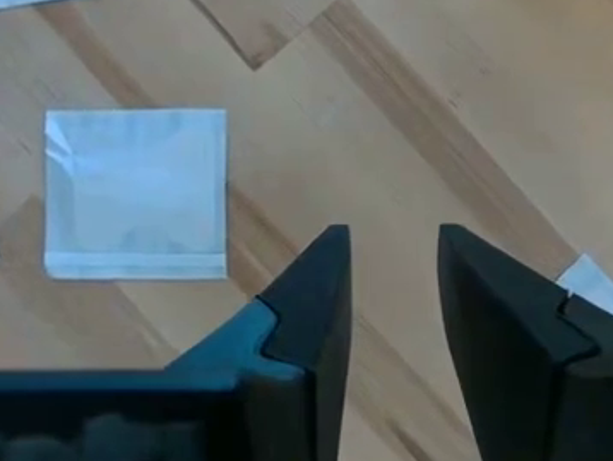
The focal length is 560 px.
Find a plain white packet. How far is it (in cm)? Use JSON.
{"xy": [134, 160], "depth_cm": 19.8}
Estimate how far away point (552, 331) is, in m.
0.065
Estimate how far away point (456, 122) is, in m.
0.201
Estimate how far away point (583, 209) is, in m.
0.202
